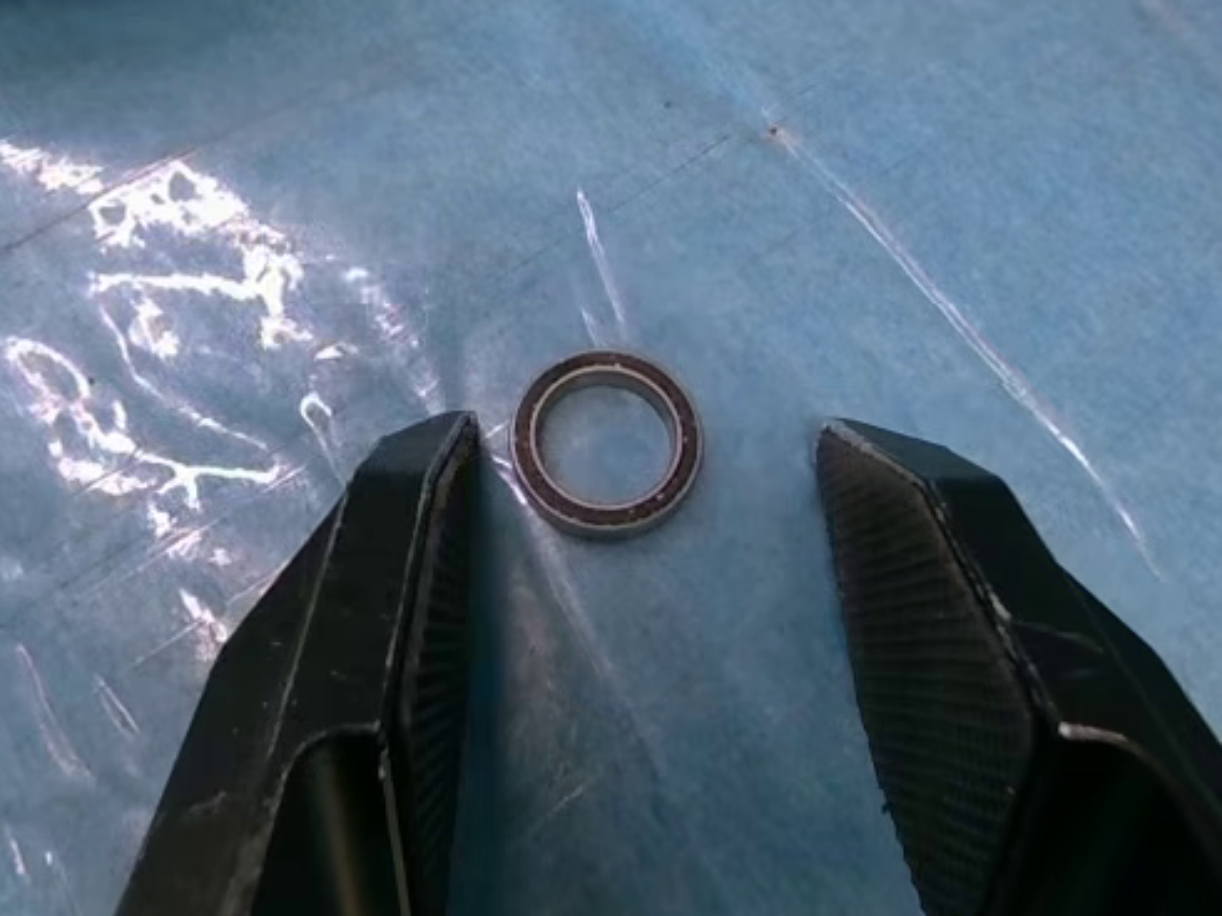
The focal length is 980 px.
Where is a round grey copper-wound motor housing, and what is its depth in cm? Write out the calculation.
Position in the image: (591, 369)
Endpoints: (513, 445), (700, 445)
Apparent size = 700 - 513 = 187 px
Real size ≈ 2.0 cm
Depth = focal length × real size / apparent size = 980 × 2.0 / 187 = 10.5 cm
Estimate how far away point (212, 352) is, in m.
0.11
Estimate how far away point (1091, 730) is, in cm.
6.0
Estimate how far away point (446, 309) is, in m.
0.11
